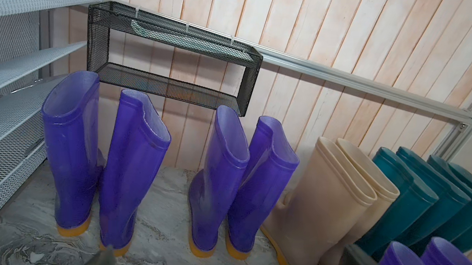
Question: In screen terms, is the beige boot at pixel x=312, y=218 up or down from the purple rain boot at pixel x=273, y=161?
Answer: down

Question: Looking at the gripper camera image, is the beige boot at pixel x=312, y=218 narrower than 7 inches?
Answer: yes

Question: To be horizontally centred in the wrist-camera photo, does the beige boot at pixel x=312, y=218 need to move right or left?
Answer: left

